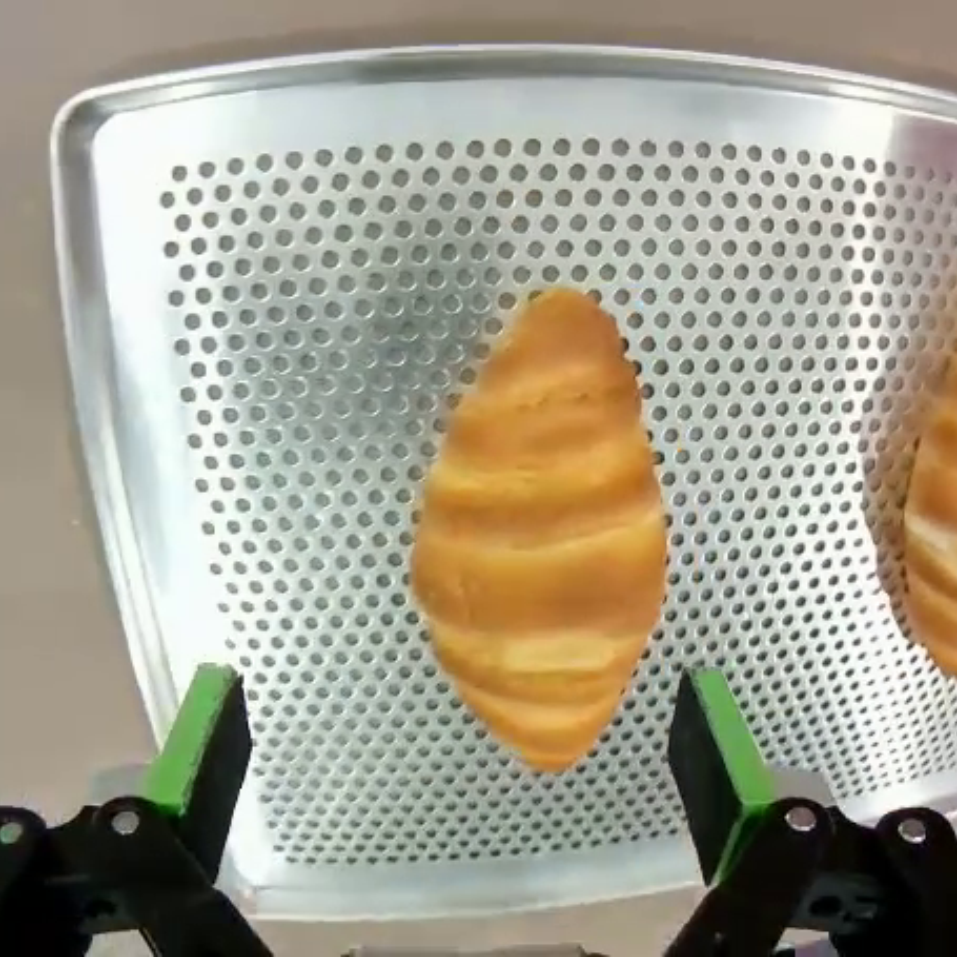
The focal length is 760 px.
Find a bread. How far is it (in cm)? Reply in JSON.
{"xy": [539, 552], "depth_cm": 18.2}
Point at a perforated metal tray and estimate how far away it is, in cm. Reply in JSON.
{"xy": [301, 242], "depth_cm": 19.7}
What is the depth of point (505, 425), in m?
0.186
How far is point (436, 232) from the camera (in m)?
0.201
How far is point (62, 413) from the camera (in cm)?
21.1
